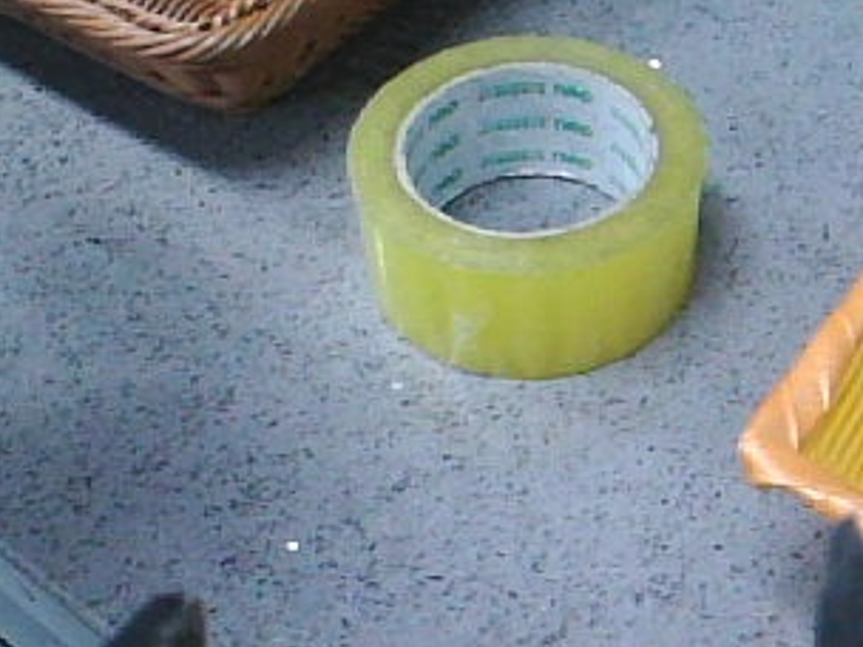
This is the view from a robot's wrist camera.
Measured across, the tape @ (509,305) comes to 10.1 cm.
